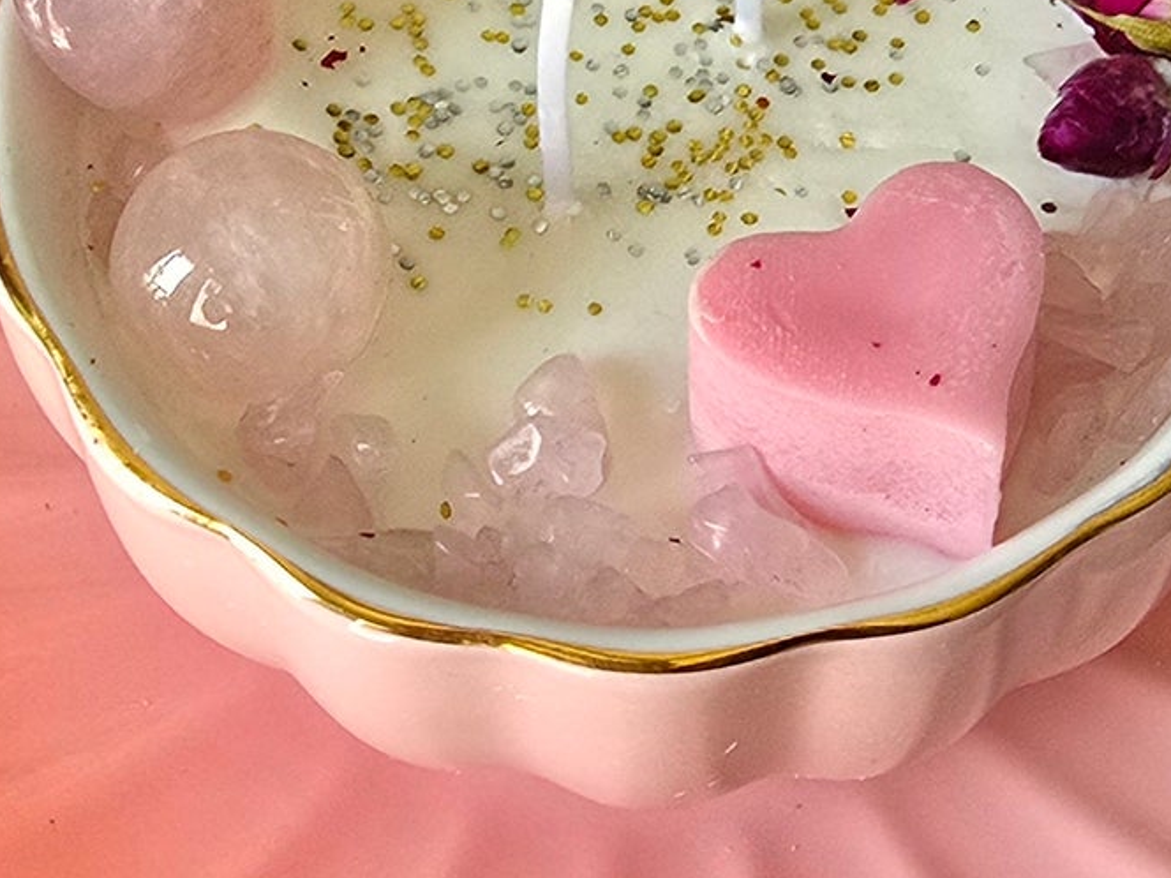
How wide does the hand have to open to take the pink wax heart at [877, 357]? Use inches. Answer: I'd estimate 1.0 inches.
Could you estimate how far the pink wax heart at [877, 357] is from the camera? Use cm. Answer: Looks like 36.7 centimetres.
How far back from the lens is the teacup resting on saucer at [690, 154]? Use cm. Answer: The camera is 40.5 centimetres from the teacup resting on saucer at [690, 154].
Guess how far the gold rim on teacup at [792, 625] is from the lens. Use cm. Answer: Approximately 35.7 centimetres.
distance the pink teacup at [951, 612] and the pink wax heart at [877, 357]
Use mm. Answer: Close to 21 millimetres.
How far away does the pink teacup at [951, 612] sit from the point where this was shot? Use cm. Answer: I'd say 35.7 centimetres.
